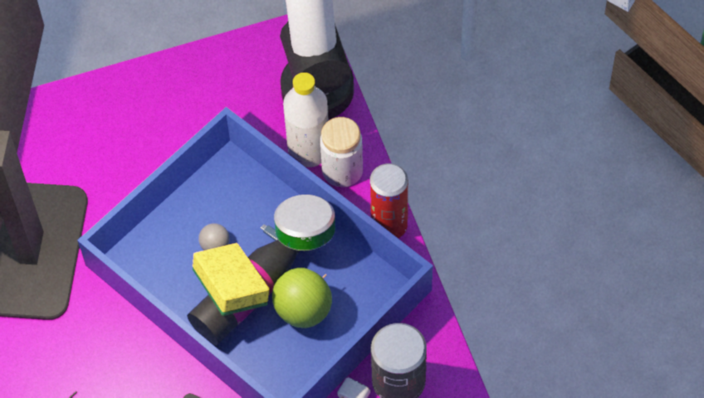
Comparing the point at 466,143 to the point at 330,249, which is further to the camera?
the point at 466,143

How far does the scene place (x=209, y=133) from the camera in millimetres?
2628

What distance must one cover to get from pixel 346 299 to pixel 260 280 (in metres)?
0.14

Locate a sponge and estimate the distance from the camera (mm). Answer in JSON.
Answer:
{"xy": [230, 279], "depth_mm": 2478}

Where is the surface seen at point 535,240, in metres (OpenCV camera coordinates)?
(0.372, 0.085, 3.659)

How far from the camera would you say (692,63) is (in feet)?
11.05

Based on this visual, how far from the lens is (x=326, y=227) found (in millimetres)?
2508

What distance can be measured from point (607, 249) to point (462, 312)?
0.33m

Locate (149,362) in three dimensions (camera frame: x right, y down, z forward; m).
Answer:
(-0.282, 0.229, 2.513)

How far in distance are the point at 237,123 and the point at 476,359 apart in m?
1.08

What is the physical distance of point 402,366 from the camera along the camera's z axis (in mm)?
2380

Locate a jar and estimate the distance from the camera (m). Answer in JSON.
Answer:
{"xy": [341, 152], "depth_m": 2.567}

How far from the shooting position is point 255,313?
2546mm

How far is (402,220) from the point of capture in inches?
100.98

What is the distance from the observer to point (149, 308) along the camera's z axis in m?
2.51

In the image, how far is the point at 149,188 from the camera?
258.3cm

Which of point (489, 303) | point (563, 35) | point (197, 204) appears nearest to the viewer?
point (197, 204)

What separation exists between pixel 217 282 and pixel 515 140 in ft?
4.71

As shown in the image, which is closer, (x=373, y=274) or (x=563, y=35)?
(x=373, y=274)
